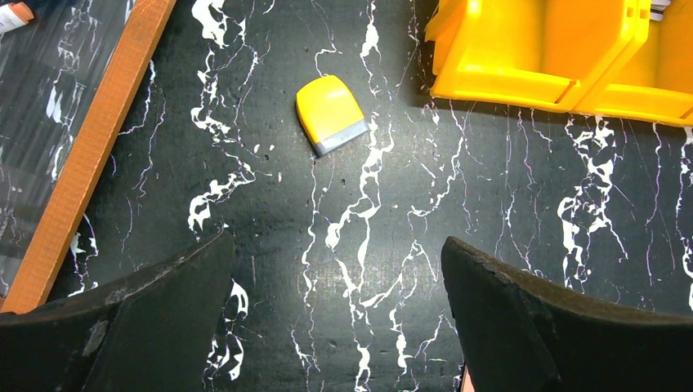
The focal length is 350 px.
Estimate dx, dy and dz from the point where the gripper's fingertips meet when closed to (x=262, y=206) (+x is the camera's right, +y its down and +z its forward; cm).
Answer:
(-5.9, -1.2, 13.0)

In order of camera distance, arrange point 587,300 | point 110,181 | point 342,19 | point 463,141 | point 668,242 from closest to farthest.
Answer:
1. point 587,300
2. point 110,181
3. point 342,19
4. point 463,141
5. point 668,242

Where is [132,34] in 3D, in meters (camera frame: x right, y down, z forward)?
(-0.141, -0.112, 0.237)

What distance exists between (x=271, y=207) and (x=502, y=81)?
20.0 centimetres

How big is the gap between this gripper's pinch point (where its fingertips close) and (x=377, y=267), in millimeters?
155

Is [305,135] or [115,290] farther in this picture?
[305,135]

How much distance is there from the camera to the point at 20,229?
0.824ft

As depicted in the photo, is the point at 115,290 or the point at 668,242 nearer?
the point at 115,290

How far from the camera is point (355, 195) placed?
0.291 metres

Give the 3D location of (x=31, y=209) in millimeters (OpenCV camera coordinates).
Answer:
(-222, 7, 251)

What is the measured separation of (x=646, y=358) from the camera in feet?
0.165

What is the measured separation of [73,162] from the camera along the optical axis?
9.26 inches

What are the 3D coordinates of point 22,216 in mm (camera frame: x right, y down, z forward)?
(-228, 12, 251)

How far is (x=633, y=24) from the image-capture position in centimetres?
23.6

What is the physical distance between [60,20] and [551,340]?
0.340m

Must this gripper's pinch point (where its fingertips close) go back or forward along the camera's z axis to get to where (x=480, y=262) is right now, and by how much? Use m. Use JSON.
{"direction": "back", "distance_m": 0.040}

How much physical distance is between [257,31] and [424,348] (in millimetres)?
296

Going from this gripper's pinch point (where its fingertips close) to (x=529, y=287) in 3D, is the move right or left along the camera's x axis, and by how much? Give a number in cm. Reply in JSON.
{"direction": "right", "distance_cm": 5.0}

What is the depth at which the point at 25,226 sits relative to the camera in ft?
0.825

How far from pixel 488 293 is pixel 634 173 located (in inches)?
13.20

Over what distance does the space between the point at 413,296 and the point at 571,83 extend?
209mm

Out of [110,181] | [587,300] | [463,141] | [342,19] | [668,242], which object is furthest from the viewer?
[668,242]

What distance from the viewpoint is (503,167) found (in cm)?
31.1

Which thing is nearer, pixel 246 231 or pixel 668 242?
pixel 246 231

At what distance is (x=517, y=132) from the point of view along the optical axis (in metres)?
0.312

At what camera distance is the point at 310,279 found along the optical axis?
0.288 m
